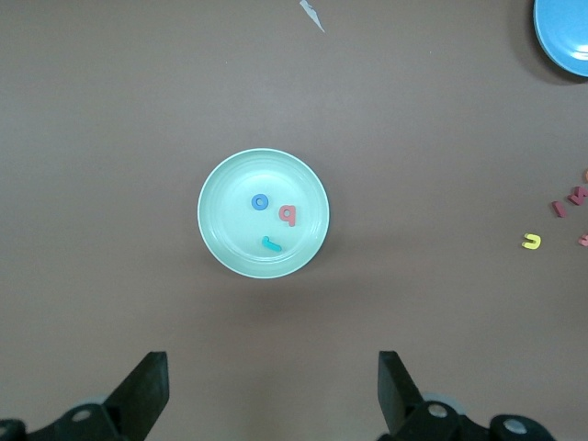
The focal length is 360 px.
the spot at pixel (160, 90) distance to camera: 52.6 centimetres
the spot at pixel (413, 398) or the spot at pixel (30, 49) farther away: the spot at pixel (30, 49)
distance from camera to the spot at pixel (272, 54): 52.0 centimetres
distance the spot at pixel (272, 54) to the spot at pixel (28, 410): 71.7 centimetres
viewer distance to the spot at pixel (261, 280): 57.6 centimetres
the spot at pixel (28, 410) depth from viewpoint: 61.1 centimetres
